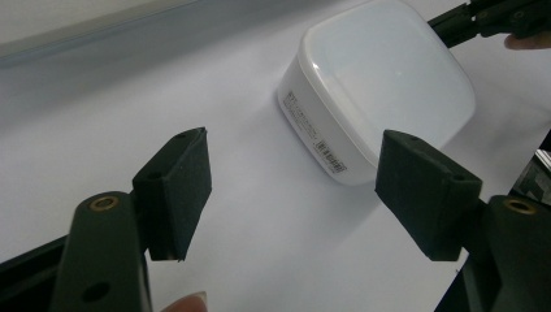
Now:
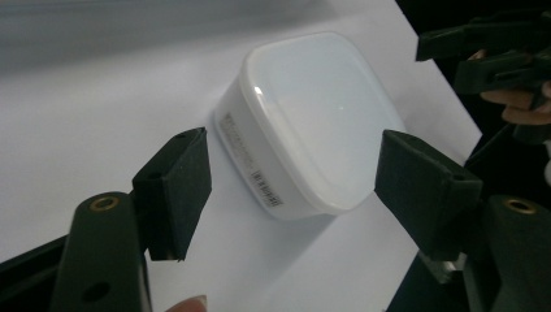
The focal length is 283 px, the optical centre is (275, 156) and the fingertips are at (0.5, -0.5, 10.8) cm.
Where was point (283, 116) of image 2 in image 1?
[342, 87]
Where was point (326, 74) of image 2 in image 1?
[382, 41]
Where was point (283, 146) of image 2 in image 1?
[344, 115]
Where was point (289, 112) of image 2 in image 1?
[346, 83]
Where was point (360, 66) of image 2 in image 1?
[418, 28]
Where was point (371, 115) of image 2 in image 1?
[432, 76]
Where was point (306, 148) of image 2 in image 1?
[366, 115]
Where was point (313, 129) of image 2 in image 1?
[372, 96]
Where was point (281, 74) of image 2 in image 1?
[336, 48]
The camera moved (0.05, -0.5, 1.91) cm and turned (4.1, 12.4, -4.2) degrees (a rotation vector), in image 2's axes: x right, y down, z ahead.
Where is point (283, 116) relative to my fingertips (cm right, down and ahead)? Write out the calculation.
In image 1: (342, 87)
Lens distortion: small
Corrected for the turn = (342, 87) rotated by (-4.1, -12.4, 4.2) degrees = (283, 112)
Disparity in y = 112 − 116 = -4 px, too small to triangulate
Estimated depth ≈ 15.8 cm
Right of the camera = (x − centre x) × depth / focal length = (283 − 275) × 15.8 / 283 = 0.4 cm
Down from the camera = (y − centre y) × depth / focal length = (116 − 156) × 15.8 / 283 = -2.2 cm
From the fingertips = (right, down, depth) − fingertips = (0.4, -2.2, 15.8) − (0.5, -0.5, 10.8) = (-0.1, -1.7, 5.0) cm
Between the fingers? no
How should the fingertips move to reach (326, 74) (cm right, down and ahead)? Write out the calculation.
In image 1: (382, 41)
Lens distortion: small
Corrected for the turn = (382, 41) rotated by (-4.1, -12.4, 4.2) degrees = (321, 75)
Disparity in x = 321 − 326 = -5 px, too small to triangulate
Estimated depth ≈ 19.1 cm
Right of the camera = (x − centre x) × depth / focal length = (326 − 275) × 19.1 / 283 = 3.4 cm
Down from the camera = (y − centre y) × depth / focal length = (74 − 156) × 19.1 / 283 = -5.5 cm
From the fingertips = (right, down, depth) − fingertips = (3.4, -5.5, 19.1) − (0.5, -0.5, 10.8) = (2.9, -5.0, 8.3) cm
Between the fingers? no
